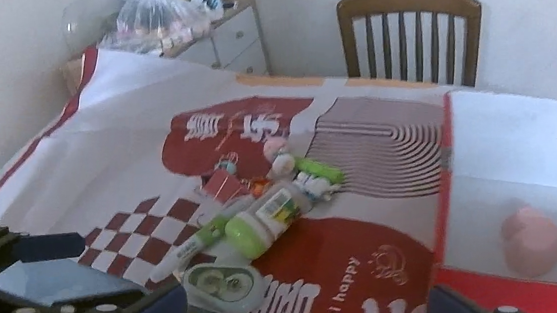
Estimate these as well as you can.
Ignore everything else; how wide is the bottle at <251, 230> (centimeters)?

4.1 centimetres

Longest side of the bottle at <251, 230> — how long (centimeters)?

8.9 centimetres

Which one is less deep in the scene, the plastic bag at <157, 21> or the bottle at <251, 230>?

the bottle

